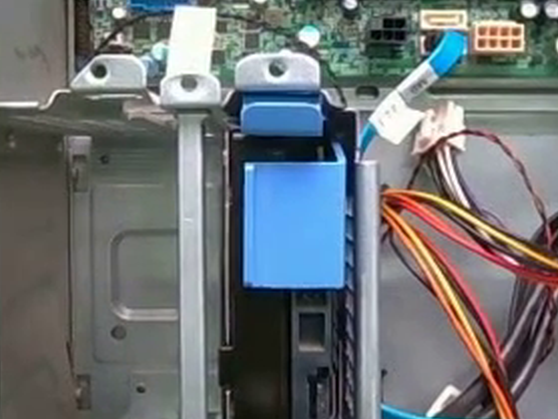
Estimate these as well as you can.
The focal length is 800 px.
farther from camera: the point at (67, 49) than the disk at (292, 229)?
Yes.

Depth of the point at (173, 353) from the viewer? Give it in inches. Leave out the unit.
12.7

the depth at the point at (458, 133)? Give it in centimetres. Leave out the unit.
28.7

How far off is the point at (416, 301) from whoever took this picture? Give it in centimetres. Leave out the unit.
32.3

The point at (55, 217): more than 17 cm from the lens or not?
Yes.

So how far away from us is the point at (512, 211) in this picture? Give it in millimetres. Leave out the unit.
319

